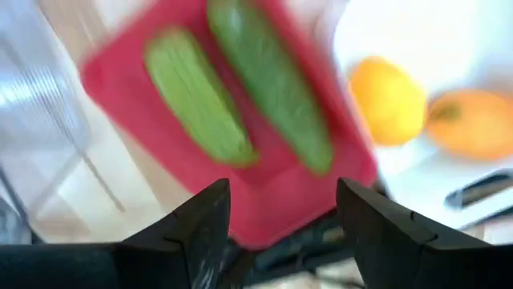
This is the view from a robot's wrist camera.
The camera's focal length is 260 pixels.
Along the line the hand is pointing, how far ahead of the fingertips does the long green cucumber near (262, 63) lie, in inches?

4 in.

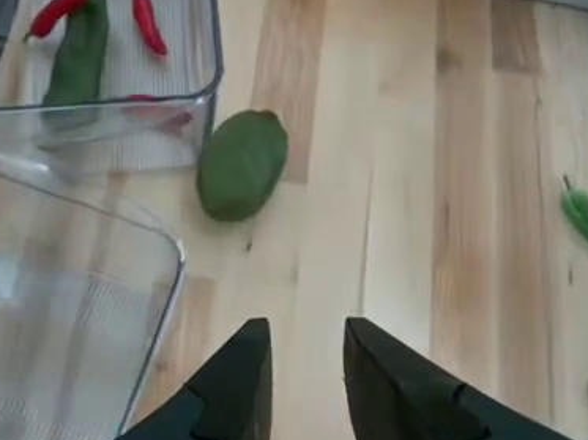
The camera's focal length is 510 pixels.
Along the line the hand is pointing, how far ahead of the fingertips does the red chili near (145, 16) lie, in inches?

12 in.

